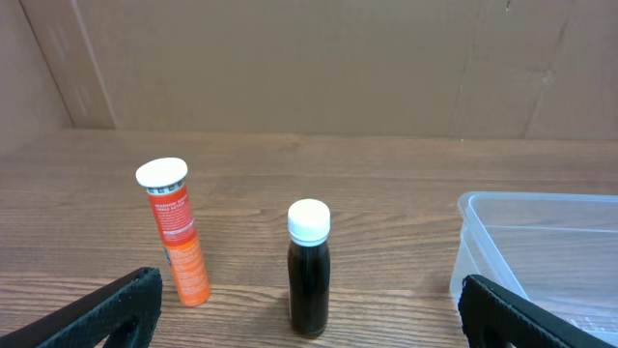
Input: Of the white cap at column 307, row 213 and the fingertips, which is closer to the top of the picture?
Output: The white cap at column 307, row 213
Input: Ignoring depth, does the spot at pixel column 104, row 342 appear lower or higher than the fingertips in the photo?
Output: Lower
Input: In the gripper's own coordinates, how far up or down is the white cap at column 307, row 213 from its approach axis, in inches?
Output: Down by 1.8 inches
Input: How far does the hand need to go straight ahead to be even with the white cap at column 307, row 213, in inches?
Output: Approx. 4.3 inches
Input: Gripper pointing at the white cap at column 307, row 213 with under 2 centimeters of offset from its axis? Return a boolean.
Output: False
